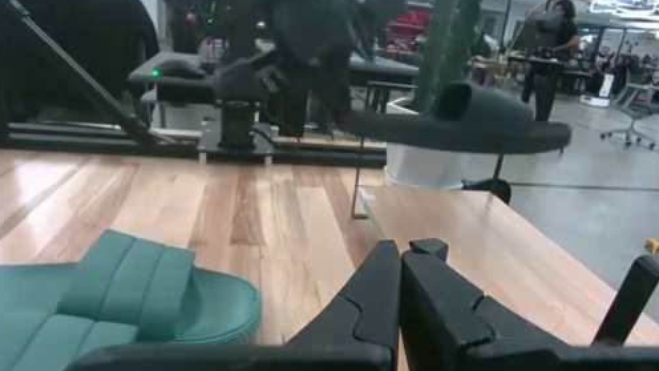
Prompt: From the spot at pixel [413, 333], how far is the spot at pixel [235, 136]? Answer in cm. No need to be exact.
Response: 70 cm

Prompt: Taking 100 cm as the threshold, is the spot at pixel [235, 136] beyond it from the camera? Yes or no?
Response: no

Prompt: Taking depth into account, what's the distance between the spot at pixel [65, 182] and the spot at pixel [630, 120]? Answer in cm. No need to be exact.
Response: 545 cm

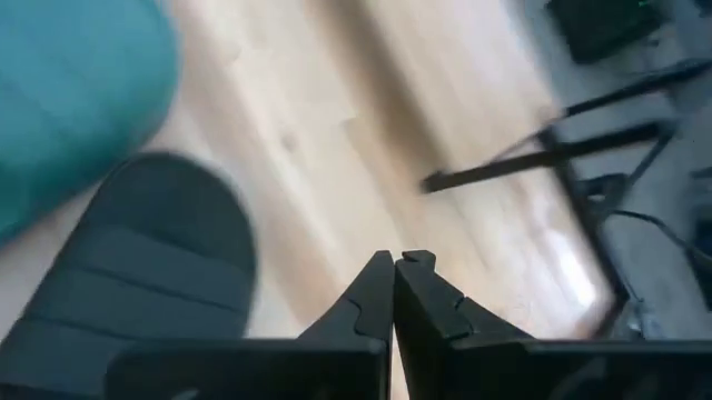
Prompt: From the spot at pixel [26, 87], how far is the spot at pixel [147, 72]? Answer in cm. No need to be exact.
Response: 6 cm

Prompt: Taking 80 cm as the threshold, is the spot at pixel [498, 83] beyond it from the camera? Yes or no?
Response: no

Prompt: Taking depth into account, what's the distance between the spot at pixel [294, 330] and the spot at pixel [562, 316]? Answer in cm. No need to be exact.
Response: 31 cm

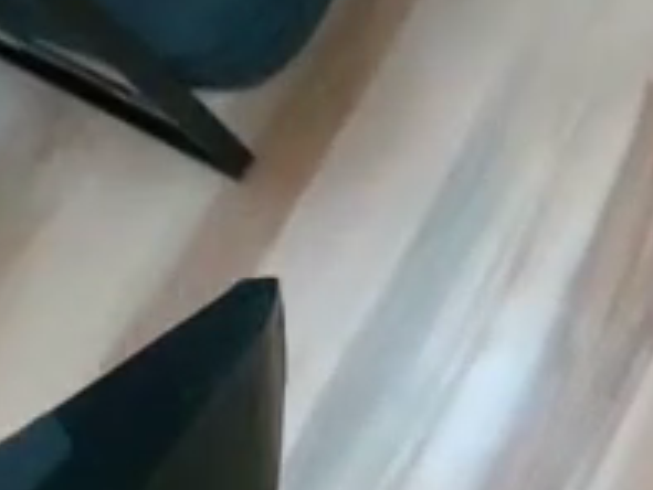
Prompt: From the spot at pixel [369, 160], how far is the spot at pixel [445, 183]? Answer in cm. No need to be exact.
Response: 3 cm

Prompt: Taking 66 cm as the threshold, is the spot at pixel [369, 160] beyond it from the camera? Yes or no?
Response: no

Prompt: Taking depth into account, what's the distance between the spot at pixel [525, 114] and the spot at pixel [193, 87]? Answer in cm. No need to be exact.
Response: 12 cm

